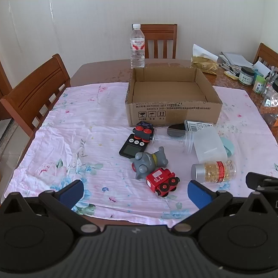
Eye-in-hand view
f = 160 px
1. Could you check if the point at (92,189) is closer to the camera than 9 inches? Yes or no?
no
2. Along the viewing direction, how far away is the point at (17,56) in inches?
48.6 inches
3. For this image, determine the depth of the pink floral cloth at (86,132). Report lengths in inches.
16.4 inches
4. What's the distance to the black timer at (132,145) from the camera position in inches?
14.8 inches
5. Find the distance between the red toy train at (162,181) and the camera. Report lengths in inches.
11.4 inches
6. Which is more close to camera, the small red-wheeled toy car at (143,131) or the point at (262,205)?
the point at (262,205)
